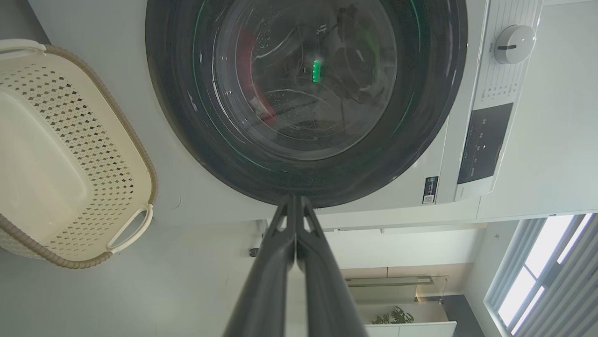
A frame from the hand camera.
Operator: What depth would a depth sensor at the camera report for the point at [415, 14]?
[A] 28 cm [B] 39 cm
Robot: A
Operator: At what distance from the camera does the point at [267, 143] appear?
[A] 42 cm [B] 157 cm [C] 81 cm
Robot: A
Operator: Which is further off, the point at [123, 25] or the point at [164, 117]?
[A] the point at [123, 25] [B] the point at [164, 117]
Robot: B
Operator: i need the depth for the point at [56, 77]
[A] 15 cm [B] 31 cm [C] 7 cm
Robot: B
Operator: Can you tell how far the point at [371, 192] is from the camera?
[A] 38 cm [B] 109 cm [C] 65 cm [D] 23 cm
Robot: A
